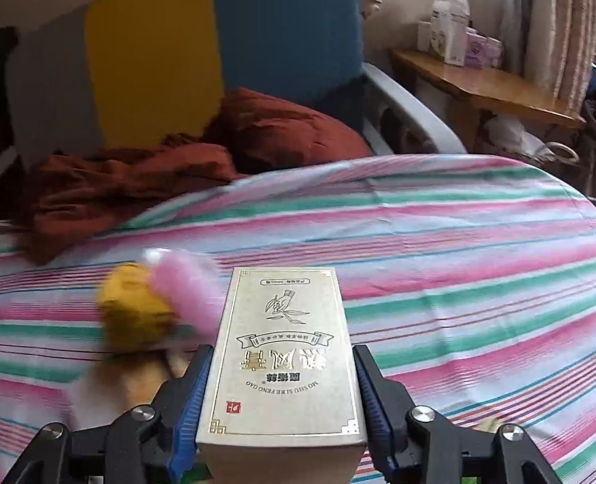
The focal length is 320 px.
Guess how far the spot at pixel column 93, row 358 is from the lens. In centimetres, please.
21.3 centimetres.
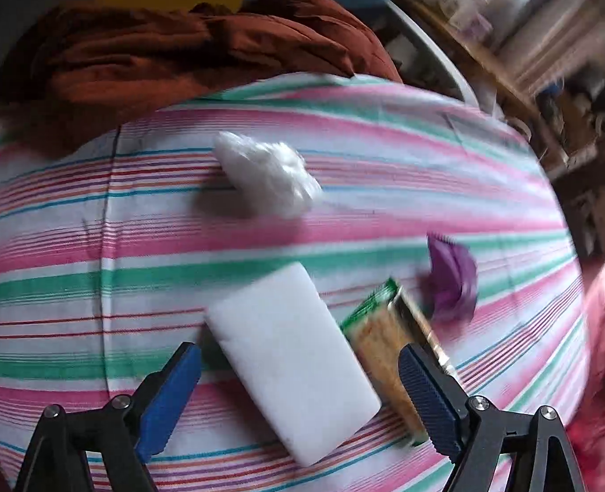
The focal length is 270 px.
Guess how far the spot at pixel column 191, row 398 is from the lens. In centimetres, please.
11.5 centimetres.
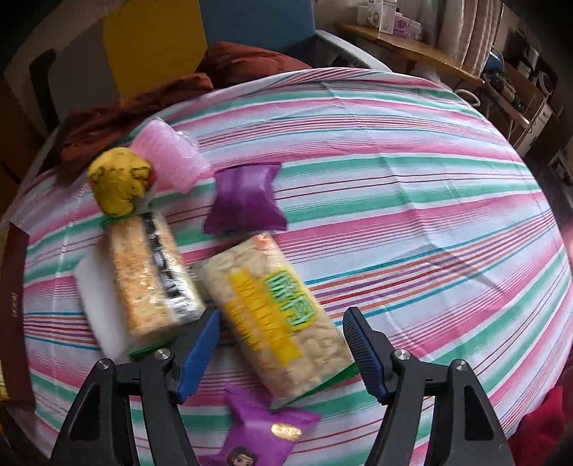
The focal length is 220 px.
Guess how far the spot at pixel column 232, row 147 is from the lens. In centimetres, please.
19.7 centimetres.
